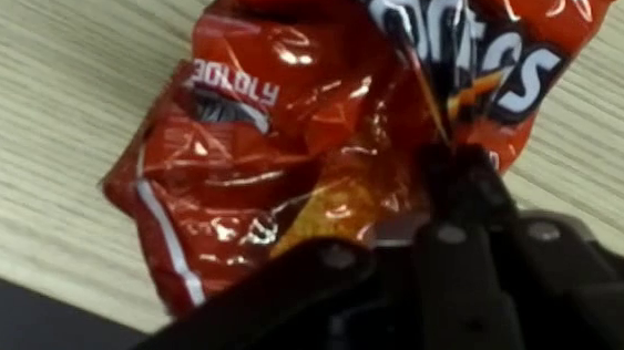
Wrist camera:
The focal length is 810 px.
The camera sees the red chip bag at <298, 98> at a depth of 17 centimeters.
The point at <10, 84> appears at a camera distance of 26 centimeters.
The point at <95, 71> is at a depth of 26 centimeters.
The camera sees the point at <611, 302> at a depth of 10 centimeters.
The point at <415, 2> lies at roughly 15 centimeters from the camera.
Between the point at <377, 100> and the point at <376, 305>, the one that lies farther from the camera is the point at <377, 100>.
